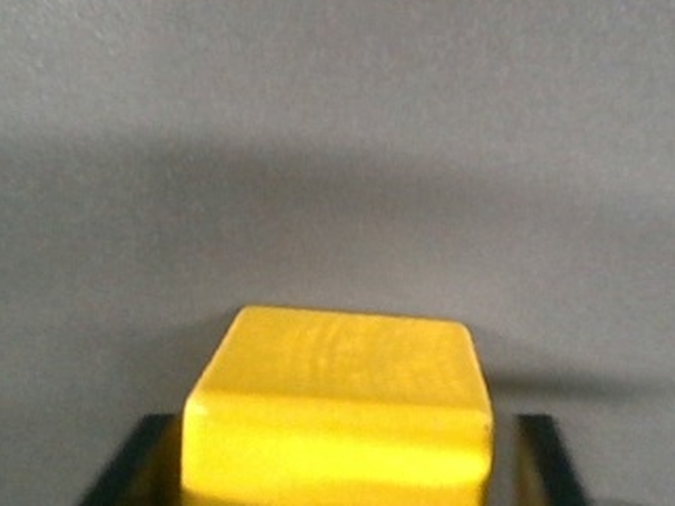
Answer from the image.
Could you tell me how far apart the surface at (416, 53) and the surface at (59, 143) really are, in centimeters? It comes to 7.7 cm.
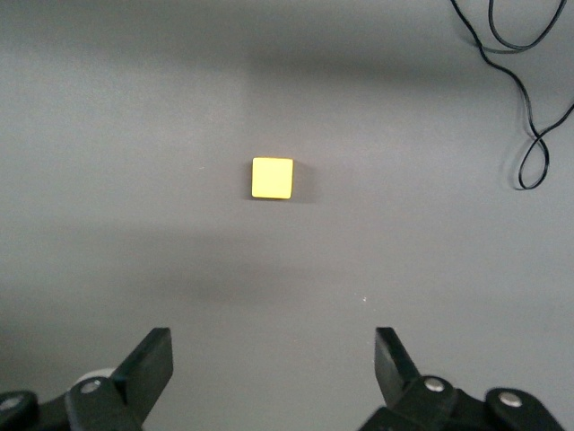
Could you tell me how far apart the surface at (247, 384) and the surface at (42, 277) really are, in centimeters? It comes to 36.3 cm.
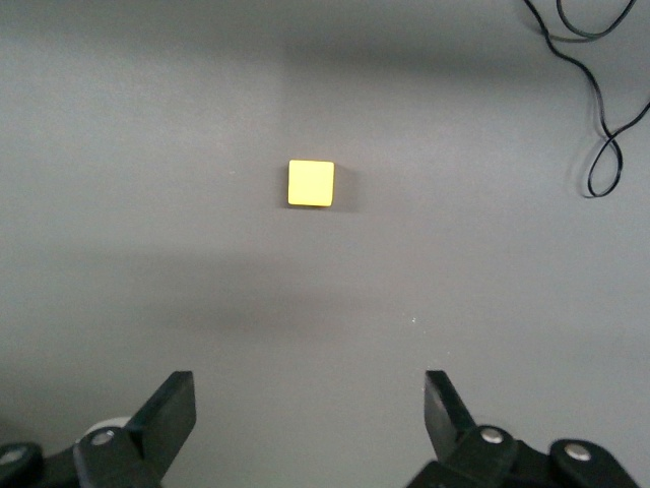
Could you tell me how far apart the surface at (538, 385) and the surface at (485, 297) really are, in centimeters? It comes to 15.5 cm.
